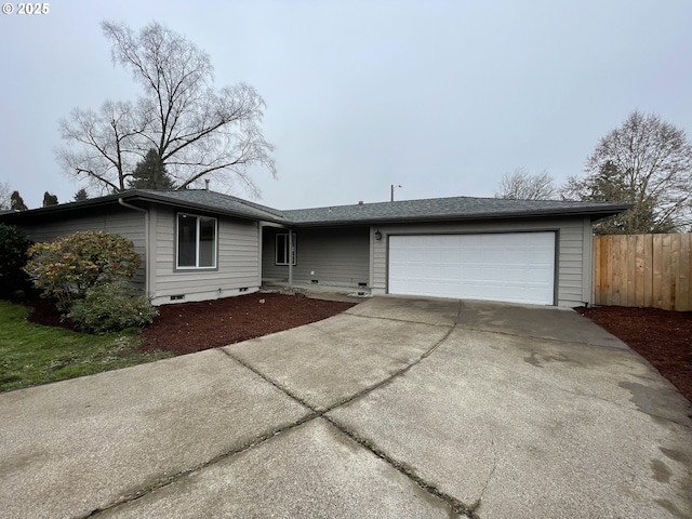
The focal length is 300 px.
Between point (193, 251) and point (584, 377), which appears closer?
point (584, 377)

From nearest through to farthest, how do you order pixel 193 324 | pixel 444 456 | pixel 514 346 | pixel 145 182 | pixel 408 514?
pixel 408 514
pixel 444 456
pixel 514 346
pixel 193 324
pixel 145 182

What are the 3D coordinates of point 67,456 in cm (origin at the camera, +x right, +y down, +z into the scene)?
(-190, 135, 202)

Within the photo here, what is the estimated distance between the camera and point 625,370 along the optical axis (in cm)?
373

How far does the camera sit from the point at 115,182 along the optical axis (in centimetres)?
2188

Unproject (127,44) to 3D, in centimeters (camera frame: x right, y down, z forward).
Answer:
(-1301, -1275, 1759)

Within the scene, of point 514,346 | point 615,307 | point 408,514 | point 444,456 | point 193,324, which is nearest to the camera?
point 408,514

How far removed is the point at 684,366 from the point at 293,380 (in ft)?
16.6

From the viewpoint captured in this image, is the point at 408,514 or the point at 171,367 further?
the point at 171,367

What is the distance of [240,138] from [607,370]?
2329 centimetres

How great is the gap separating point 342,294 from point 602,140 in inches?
648

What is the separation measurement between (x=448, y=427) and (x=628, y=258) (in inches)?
328

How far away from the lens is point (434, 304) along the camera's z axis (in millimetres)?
7797

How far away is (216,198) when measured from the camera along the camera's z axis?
1072 cm

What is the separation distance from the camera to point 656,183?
14484 millimetres

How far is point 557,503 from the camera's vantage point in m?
1.70

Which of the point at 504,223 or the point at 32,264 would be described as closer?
the point at 32,264

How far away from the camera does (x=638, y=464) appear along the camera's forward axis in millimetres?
2049

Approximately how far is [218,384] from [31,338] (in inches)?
161

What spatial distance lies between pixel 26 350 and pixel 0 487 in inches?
141

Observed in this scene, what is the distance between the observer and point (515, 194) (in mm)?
21469

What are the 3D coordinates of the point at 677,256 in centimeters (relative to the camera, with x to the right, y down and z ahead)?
(792, -6, 708)

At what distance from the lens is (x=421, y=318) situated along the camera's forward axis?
6305 mm
